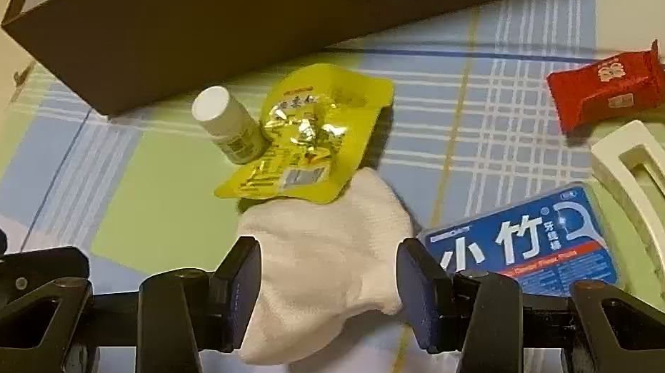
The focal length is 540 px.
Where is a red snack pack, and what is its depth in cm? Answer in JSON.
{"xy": [633, 81], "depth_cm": 23.5}
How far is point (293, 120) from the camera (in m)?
0.30
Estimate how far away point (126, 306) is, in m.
0.09
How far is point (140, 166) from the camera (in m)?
0.36
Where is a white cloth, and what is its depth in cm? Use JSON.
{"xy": [327, 258], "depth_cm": 22.3}
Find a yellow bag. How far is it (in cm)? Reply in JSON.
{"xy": [319, 116], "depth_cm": 30.2}
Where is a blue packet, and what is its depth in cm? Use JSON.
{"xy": [545, 242], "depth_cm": 20.8}
